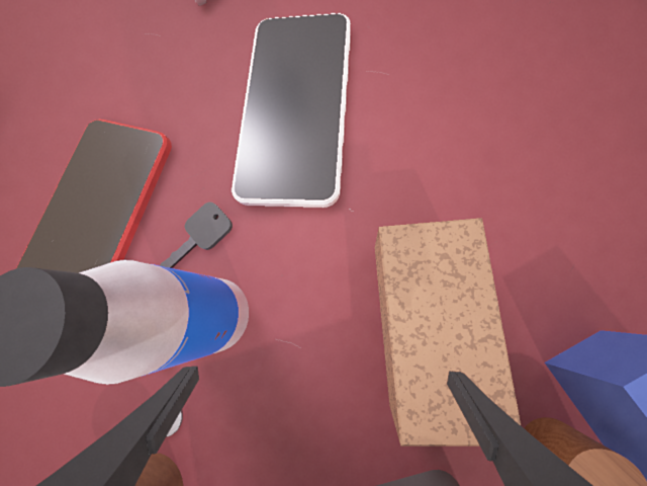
**Question:** If I want the fingers aimed exactly at the phone at x=294, y=112, how do I shift them without going forward?
a) 0.8 inches to the left; 3.7 inches up
b) 0.8 inches to the left; 3.7 inches down
c) 0.8 inches to the right; 3.7 inches down
d) 0.8 inches to the right; 3.7 inches up
**Answer:** a

**Question:** Which one is the hand closer to, the bottle at x=112, y=321 or the phone at x=98, y=198?
a) the bottle
b) the phone
**Answer:** a

**Question:** Check: the cylinder at x=585, y=454 lies to the left of the end effector?
a) No
b) Yes
**Answer:** a

**Question:** Still short of the phone at x=294, y=112 after the jaws advance 3 inches straight ahead?
a) Yes
b) No
**Answer:** a

**Question:** Estimate the left/right move needed to align the gripper with the point at x=609, y=173.
a) 6.4 inches to the right
b) 6.4 inches to the left
**Answer:** a

**Question:** Where's the key at x=201, y=232 relative to you, gripper frame, all three ways?
a) 3.1 inches to the left; 0.7 inches up; 4.1 inches forward
b) 3.1 inches to the right; 0.7 inches up; 4.1 inches forward
**Answer:** a

